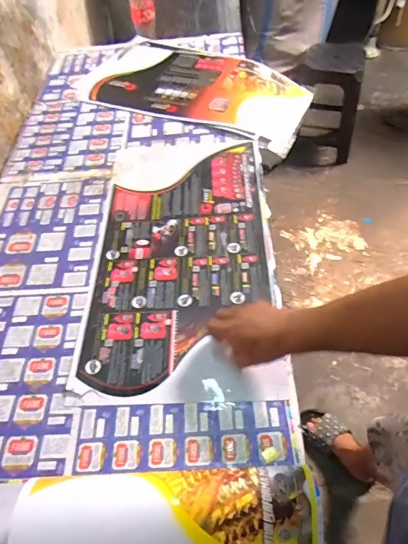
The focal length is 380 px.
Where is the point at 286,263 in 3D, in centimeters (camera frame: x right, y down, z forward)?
(35.0, -3.6, 162.0)

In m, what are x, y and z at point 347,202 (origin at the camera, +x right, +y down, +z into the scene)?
(0.663, -0.319, 1.758)

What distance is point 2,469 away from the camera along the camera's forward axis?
0.51m

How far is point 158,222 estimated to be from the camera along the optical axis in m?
0.76

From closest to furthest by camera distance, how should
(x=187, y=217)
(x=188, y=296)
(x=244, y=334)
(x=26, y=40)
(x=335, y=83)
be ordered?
(x=244, y=334)
(x=188, y=296)
(x=187, y=217)
(x=26, y=40)
(x=335, y=83)

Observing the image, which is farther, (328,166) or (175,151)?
(328,166)

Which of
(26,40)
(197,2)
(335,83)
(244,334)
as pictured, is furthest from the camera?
(335,83)

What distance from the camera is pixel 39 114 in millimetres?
1035

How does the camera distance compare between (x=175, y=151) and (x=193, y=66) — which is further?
(x=193, y=66)

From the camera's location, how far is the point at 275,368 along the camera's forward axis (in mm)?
559

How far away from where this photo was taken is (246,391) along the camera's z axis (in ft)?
1.80

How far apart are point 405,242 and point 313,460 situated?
1.01 metres

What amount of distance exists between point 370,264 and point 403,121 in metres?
1.04

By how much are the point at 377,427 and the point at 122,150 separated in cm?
82.3

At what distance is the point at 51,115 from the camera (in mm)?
1019

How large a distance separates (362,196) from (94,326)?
5.181 feet

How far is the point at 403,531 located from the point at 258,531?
0.21 meters

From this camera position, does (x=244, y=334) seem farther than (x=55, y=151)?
No

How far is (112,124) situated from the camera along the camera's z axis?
0.97 meters

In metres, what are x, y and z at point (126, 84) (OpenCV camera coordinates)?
(-0.219, -0.530, 1.072)

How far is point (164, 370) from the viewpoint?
1.887 feet

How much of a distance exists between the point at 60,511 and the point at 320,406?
1024 millimetres

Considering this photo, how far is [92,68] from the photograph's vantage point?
1.18 metres
